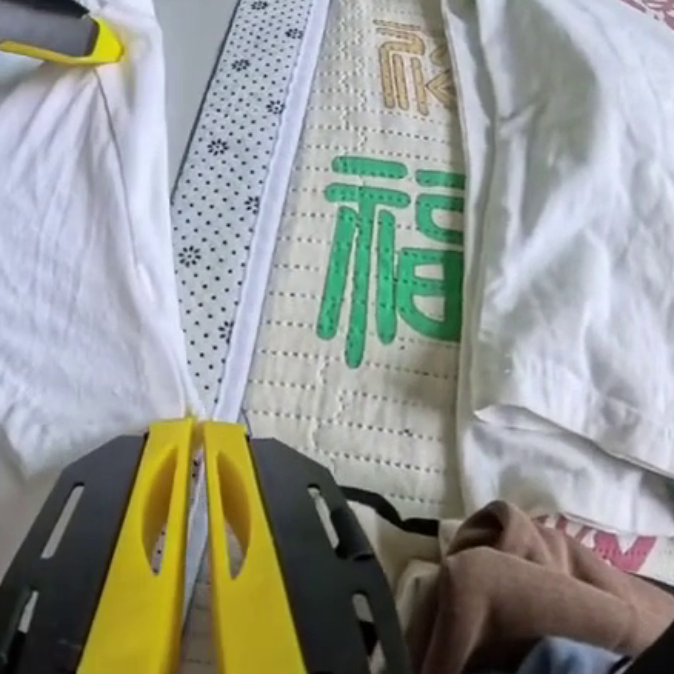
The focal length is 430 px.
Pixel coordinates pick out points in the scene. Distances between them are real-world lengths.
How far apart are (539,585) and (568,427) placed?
6.9 cm

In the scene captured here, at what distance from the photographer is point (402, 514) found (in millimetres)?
169

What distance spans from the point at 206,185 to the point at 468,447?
0.159 m

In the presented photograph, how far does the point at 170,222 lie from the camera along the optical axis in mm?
182

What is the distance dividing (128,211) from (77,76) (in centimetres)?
10.8

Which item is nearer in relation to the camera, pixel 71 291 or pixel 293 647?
pixel 293 647

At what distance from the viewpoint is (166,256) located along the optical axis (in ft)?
0.583

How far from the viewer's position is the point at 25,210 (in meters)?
0.175

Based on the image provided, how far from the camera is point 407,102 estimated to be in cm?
21.7

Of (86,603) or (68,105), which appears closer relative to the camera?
(86,603)

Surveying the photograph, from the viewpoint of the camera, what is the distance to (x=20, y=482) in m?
0.143

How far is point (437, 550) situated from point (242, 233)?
0.153 metres

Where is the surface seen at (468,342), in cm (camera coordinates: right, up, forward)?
(5.4, -0.1, 18.0)

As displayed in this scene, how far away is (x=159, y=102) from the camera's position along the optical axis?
0.198m

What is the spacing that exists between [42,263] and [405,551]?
0.202m

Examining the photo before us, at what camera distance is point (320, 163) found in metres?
0.204

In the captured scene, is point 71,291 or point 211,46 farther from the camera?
point 211,46

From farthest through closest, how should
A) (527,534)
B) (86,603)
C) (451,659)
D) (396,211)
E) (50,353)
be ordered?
1. (396,211)
2. (50,353)
3. (527,534)
4. (451,659)
5. (86,603)

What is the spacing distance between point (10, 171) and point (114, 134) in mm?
62

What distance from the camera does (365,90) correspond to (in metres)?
0.216

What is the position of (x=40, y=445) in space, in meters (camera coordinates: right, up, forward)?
(-0.124, -0.043, 0.149)

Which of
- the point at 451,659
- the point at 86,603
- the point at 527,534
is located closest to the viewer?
the point at 86,603

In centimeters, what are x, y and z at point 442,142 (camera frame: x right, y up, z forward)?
(5.6, 9.7, 21.3)
